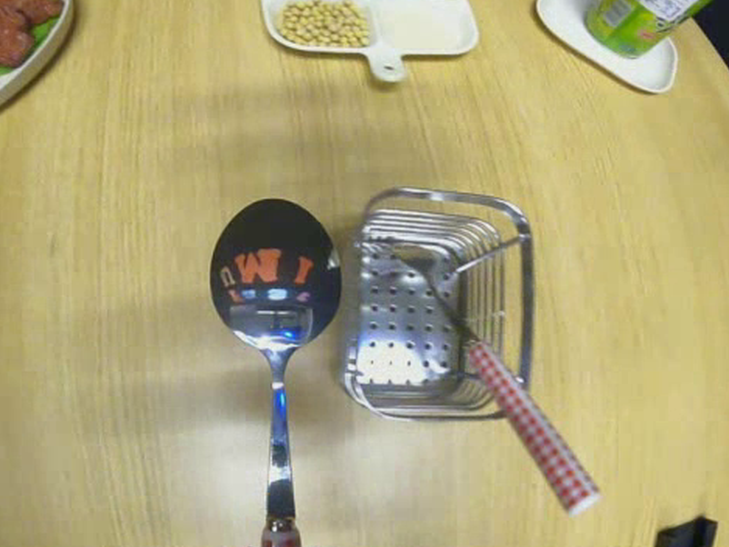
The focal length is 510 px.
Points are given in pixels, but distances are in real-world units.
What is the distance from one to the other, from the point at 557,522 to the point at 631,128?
340 mm

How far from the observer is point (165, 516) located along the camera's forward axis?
0.260 metres

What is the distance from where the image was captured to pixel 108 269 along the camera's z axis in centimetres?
28.9

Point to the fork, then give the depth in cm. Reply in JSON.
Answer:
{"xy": [527, 428], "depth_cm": 16.4}

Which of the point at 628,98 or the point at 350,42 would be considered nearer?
the point at 350,42

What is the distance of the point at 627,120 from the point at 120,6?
0.414 meters

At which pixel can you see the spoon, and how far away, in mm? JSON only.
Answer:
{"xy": [275, 288], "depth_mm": 144}

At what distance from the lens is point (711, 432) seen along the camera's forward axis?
12.56 inches

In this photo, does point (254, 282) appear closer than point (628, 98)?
Yes

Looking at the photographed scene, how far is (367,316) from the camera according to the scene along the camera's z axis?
0.954 ft

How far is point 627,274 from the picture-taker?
1.082 feet

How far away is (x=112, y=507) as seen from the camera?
25.7 cm

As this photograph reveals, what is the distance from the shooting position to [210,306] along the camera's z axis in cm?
29.1

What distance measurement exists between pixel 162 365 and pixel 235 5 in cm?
31.5

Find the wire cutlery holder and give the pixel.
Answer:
[423,313]

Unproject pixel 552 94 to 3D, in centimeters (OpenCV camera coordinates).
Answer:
(14.6, -16.0, 34.9)

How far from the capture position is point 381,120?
32.7cm

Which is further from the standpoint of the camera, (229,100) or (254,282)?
(229,100)

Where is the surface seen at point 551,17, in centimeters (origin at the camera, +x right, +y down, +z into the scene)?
(16.6, -25.5, 36.3)

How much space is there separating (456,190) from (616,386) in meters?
0.184
